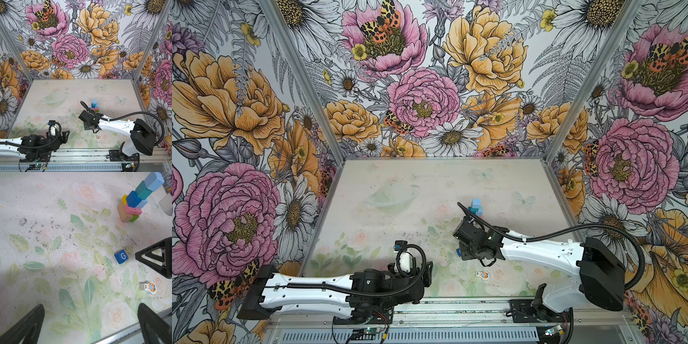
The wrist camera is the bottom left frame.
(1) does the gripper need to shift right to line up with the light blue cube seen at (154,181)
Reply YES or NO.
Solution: YES.
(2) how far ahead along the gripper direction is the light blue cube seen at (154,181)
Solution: ~23.3 centimeters.
